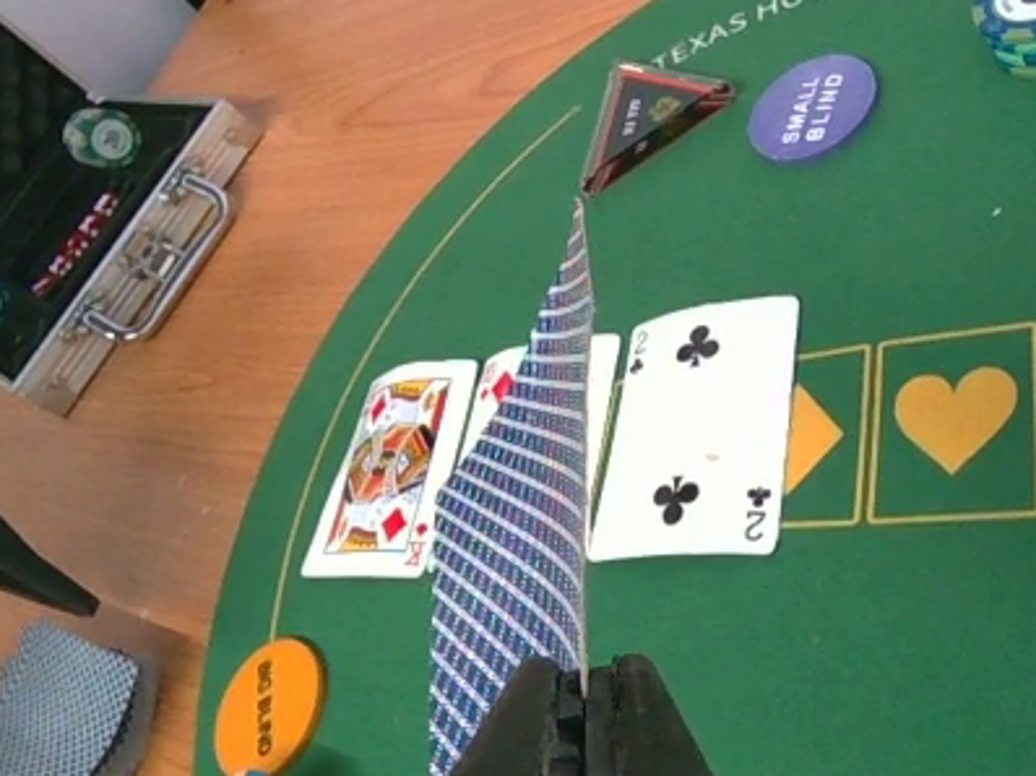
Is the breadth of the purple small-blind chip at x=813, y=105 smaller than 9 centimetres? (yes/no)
Yes.

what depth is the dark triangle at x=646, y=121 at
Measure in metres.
0.396 metres.

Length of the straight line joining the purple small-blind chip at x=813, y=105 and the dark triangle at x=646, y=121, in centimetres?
6.9 centimetres.

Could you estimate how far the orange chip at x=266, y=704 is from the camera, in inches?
13.7 inches.

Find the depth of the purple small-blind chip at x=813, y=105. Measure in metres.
0.354 metres.

